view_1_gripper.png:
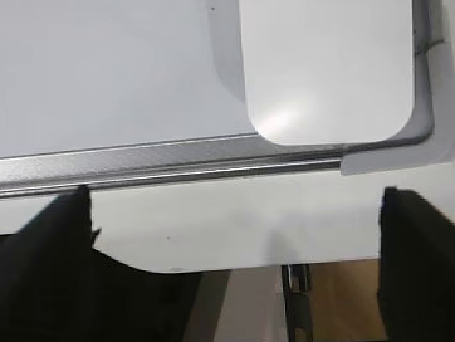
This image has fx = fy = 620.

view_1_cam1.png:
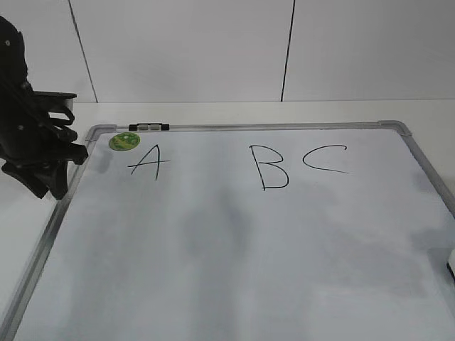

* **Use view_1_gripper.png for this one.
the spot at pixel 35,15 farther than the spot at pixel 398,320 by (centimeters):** 15
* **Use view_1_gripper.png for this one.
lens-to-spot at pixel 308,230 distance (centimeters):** 28
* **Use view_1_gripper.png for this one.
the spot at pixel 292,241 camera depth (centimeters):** 28
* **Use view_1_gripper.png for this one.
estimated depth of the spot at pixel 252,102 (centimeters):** 23
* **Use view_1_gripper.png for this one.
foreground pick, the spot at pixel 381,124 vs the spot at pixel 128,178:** spot at pixel 381,124
